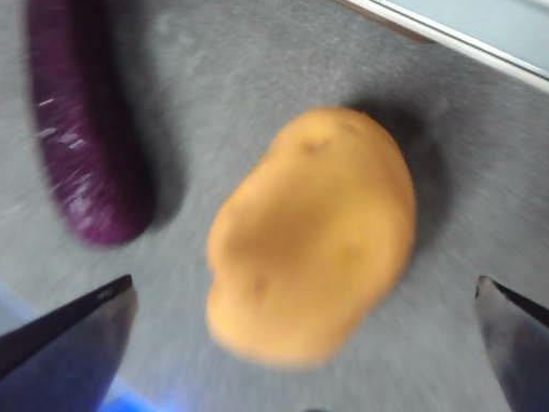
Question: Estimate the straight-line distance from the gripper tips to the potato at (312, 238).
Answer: 1.9 centimeters.

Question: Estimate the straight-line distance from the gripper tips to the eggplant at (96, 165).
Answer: 11.1 centimeters.

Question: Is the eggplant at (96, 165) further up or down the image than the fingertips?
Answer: Up.

